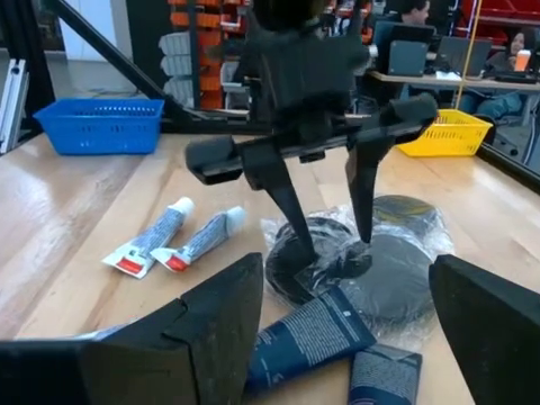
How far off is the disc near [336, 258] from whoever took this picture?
11.5 inches.

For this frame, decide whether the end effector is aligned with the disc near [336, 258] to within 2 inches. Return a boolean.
False

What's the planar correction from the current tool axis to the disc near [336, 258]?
Right: 0.4 inches / down: 3.4 inches.

